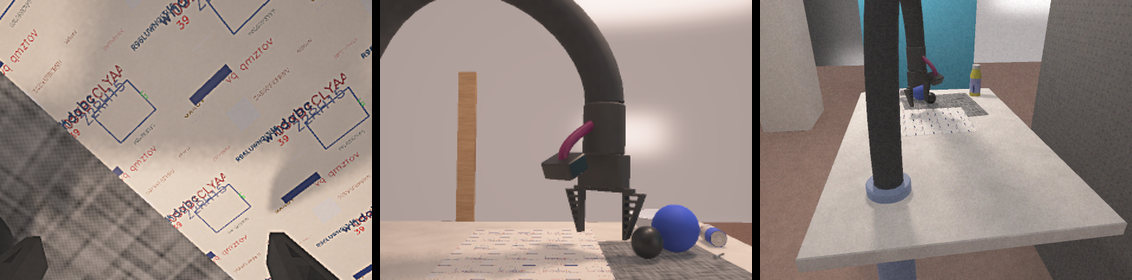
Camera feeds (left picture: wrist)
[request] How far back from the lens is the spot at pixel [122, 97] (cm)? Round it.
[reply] 11 cm
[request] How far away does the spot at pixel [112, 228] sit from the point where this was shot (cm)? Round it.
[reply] 13 cm
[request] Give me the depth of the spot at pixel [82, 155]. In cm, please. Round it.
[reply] 12 cm
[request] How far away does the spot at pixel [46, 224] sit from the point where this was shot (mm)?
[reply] 125 mm
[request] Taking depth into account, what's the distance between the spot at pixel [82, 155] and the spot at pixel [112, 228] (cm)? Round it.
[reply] 3 cm
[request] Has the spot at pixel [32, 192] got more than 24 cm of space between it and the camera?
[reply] no
